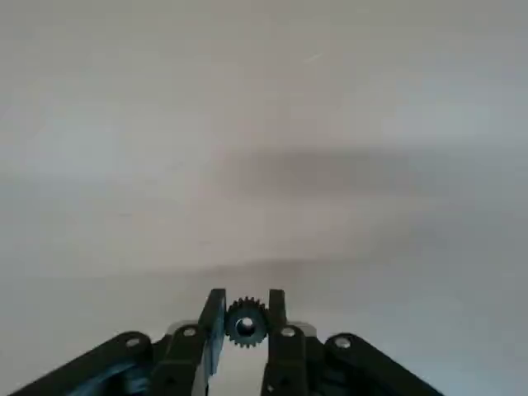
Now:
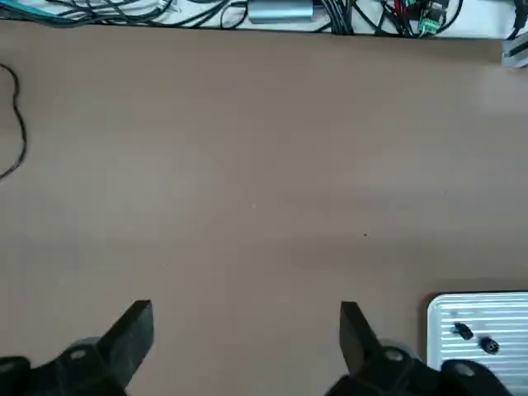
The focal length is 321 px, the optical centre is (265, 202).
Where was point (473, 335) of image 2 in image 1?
out of view
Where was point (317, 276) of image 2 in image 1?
[449, 220]
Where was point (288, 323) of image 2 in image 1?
[387, 324]
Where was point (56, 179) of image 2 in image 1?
out of view
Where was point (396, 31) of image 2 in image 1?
out of view
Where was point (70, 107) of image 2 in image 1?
out of view
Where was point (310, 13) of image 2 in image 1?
out of view
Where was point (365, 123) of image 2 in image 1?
out of view
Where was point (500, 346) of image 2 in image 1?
out of view
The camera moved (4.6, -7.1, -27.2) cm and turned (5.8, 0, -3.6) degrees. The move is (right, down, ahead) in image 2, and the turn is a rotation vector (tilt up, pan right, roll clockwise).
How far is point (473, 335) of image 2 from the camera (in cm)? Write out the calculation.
Match in image 1: out of view, so can't triangulate
Depth ≈ 47.3 cm
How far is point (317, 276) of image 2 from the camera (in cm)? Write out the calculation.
Match in image 1: (449, 220)
Lens distortion: small
Without the rotation = (449, 220) rotated by (-5.8, 0, 3.6) degrees = (449, 265)
Shift in x = 449 - 317 = 132 px
Pixels from centre = 449 - 265 = 184 px
Depth = (focal length * move right - pixels from centre * move ahead) / shift = (321 * 4.6 - 184 * (-27.2)) / 132 = (1476.6 - (-5004.8)) / 132 = 6481.4 / 132 = 49.1 cm
